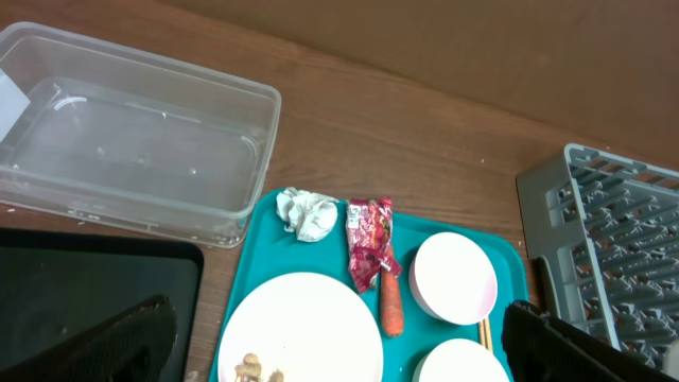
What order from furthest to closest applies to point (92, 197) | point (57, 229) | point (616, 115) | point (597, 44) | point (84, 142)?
point (616, 115) > point (597, 44) > point (84, 142) > point (57, 229) > point (92, 197)

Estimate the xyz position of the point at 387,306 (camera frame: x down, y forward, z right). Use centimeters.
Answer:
(14.4, 43.4, 6.0)

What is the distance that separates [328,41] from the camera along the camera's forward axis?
62.7cm

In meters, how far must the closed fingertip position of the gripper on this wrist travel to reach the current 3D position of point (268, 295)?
0.336

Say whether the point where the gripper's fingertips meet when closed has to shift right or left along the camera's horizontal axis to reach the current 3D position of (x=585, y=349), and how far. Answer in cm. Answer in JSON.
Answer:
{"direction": "right", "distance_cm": 4.9}

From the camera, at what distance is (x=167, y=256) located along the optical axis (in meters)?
0.415

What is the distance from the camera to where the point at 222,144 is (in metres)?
0.498

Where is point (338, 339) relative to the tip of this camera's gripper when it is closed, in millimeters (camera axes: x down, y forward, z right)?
(144, 321, -1)

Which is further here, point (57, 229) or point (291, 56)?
point (291, 56)

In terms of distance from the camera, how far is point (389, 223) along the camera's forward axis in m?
0.481

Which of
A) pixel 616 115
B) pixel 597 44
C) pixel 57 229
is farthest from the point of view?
pixel 616 115

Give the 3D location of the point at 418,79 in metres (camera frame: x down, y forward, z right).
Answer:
(-0.219, 0.667, 0.152)

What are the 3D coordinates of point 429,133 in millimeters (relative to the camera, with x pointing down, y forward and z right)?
(-106, 620, 160)

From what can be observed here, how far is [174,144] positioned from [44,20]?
11.84 inches

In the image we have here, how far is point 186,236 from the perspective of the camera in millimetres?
425

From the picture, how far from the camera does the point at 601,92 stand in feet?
2.077

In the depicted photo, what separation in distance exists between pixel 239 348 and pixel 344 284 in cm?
14.8

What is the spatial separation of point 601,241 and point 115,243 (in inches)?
28.69

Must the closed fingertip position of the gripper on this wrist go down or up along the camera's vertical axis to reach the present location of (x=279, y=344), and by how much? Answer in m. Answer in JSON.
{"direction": "down", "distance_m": 0.143}

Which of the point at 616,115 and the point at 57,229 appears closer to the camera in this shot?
the point at 57,229

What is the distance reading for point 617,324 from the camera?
522 millimetres

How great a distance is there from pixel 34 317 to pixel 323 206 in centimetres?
33.2

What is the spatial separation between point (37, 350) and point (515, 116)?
820 millimetres

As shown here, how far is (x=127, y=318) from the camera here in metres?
0.076

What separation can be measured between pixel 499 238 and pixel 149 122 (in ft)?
1.800

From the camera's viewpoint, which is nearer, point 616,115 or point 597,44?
point 597,44

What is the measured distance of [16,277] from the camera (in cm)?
36.8
